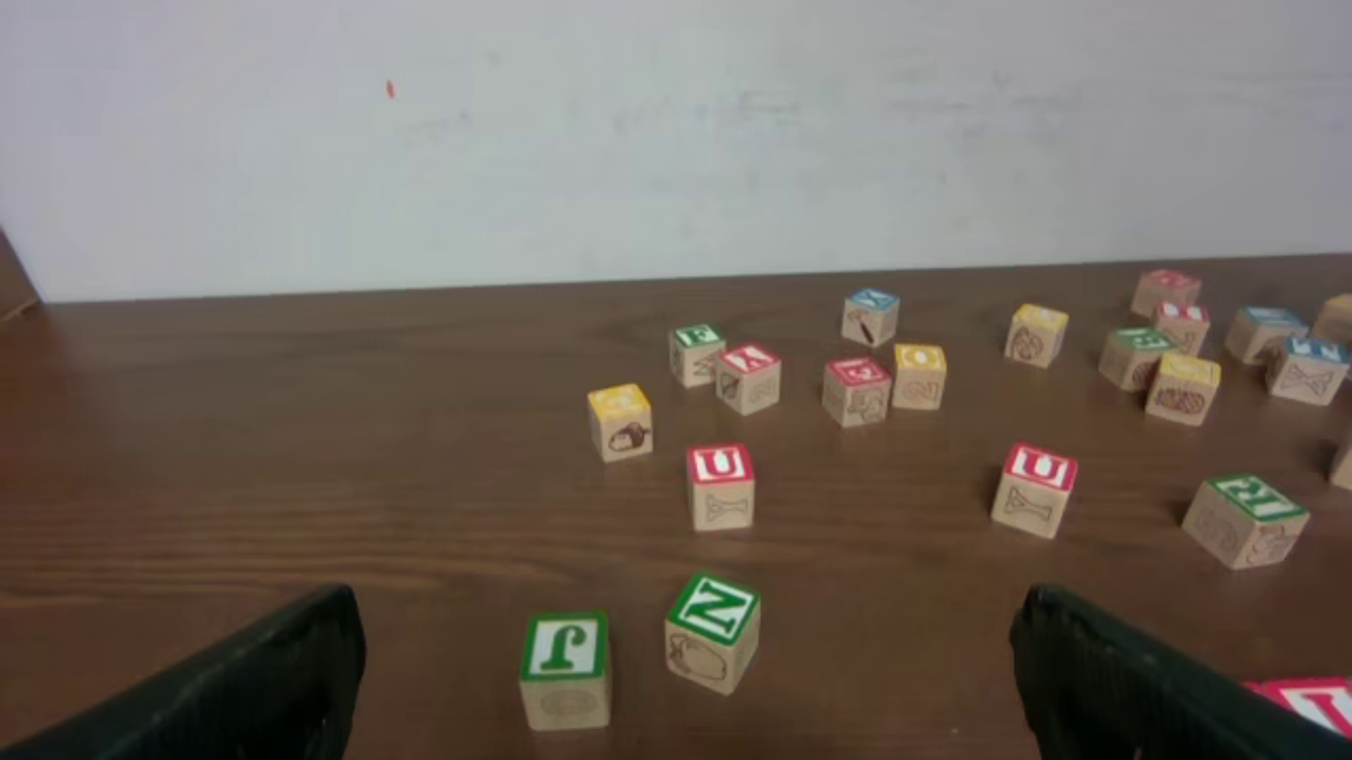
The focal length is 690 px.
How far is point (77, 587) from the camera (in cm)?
32.0
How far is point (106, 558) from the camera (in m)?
0.335
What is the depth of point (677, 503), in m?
0.362
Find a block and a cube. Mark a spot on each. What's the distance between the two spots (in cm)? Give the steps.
Block: pixel (710, 632), depth ≈ 25.6 cm
Cube: pixel (565, 663), depth ≈ 24.5 cm
Offset in the image plane ≈ 5.3 cm
Depth offset = 25.6 - 24.5 = 1.1 cm
Straight-line distance = sqrt(offset in the image plane^2 + depth offset^2) = sqrt(5.3^2 + 1.1^2) = 5.4 cm
